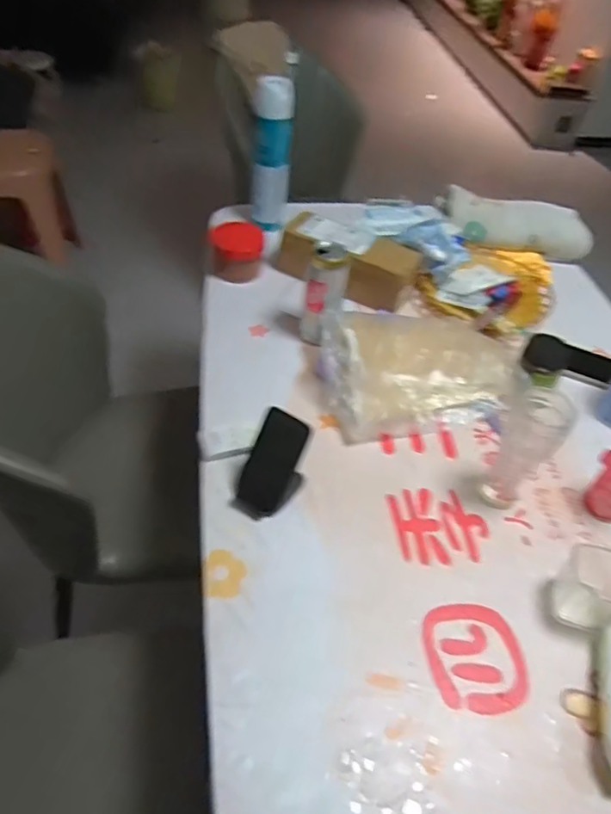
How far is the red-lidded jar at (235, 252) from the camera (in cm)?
106.0
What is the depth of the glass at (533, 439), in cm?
76.0
